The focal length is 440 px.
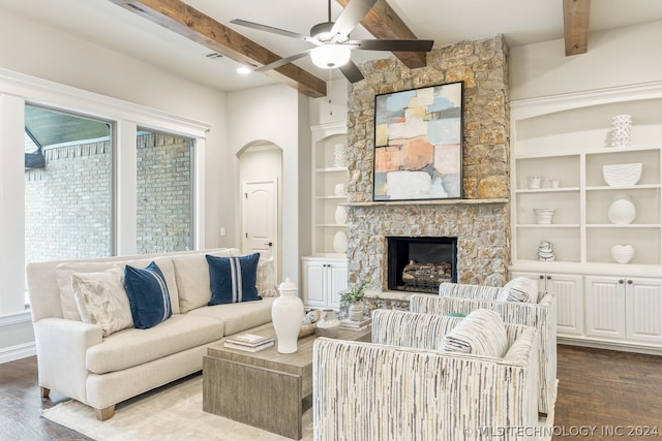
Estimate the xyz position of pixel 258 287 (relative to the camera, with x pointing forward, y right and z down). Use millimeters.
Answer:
(4488, -752, 694)

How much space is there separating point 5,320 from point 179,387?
197 centimetres

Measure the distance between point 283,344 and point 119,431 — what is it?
1.08 metres

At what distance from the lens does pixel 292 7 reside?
402 cm

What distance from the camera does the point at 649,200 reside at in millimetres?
4430

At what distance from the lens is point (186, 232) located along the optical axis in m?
6.05

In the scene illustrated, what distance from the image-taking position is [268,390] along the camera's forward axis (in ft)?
8.49

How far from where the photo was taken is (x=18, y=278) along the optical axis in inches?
160

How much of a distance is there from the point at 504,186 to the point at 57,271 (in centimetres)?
413

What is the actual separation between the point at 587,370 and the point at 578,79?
9.61 ft

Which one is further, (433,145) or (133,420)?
(433,145)

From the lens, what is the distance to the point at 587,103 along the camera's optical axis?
4535mm

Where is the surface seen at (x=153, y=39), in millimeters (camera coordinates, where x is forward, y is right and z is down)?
(4699, -1916, -1955)

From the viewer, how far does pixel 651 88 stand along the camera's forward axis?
4.26m

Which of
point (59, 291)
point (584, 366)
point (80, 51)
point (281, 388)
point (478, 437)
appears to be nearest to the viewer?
point (478, 437)

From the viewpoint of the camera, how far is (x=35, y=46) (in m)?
4.21

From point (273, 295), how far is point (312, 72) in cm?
302

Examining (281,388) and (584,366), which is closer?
(281,388)

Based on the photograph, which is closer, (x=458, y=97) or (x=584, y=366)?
(x=584, y=366)

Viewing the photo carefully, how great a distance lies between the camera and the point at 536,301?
120 inches

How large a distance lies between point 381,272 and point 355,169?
1322 mm

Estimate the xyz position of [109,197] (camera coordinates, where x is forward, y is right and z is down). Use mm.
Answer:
(5008, -2554, -262)

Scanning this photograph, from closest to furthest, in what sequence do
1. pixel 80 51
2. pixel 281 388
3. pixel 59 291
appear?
pixel 281 388 → pixel 59 291 → pixel 80 51
